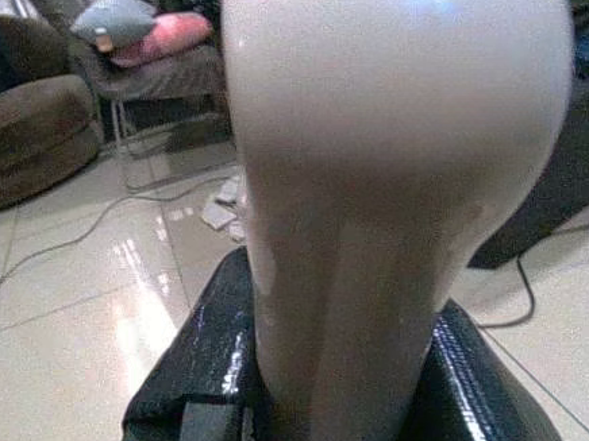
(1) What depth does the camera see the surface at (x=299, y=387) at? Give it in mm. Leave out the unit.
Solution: 60
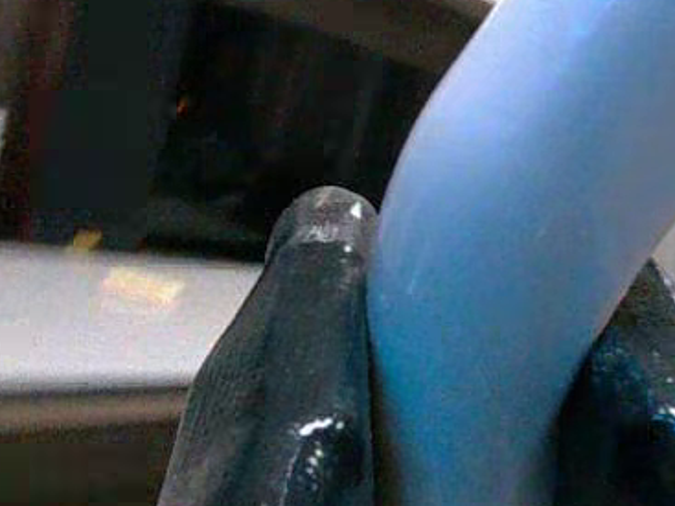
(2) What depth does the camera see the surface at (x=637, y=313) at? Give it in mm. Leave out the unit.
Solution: 65
